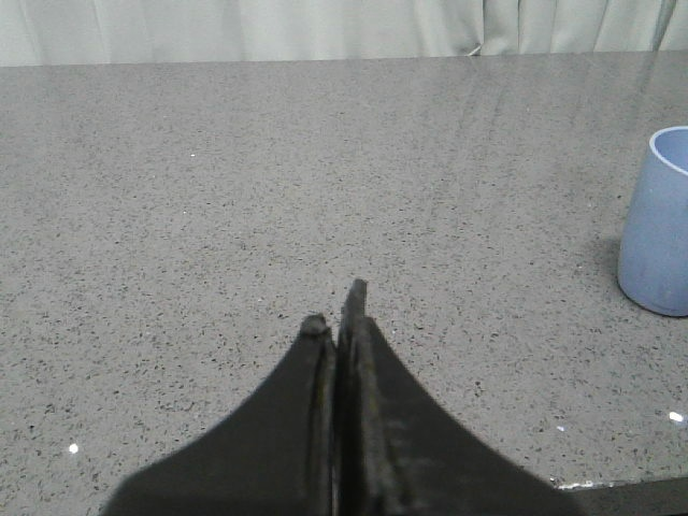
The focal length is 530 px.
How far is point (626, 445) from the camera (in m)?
0.274
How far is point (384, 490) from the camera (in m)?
0.062
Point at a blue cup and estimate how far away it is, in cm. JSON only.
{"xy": [657, 221], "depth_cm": 31.6}
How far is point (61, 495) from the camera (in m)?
0.250
